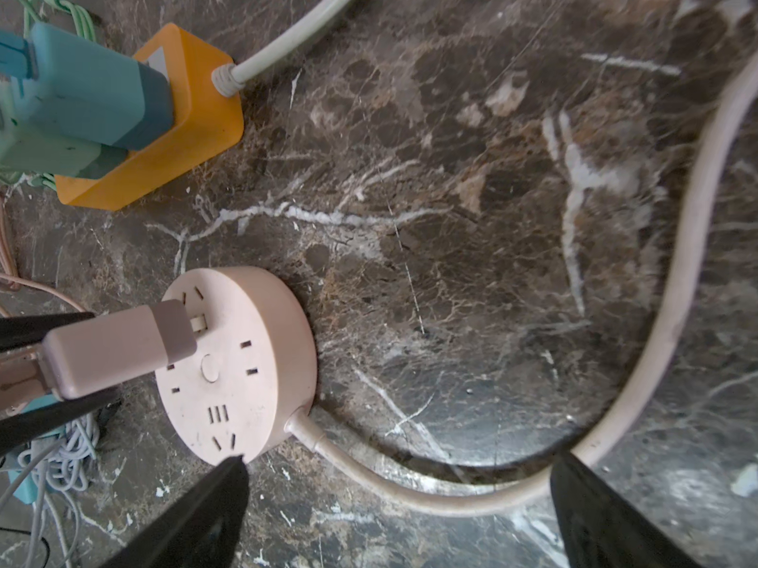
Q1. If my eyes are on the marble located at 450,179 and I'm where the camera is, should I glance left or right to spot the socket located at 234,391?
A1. Left

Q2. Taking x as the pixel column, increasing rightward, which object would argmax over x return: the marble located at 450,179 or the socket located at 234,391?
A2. The marble

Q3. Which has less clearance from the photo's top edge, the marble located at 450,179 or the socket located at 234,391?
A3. The marble

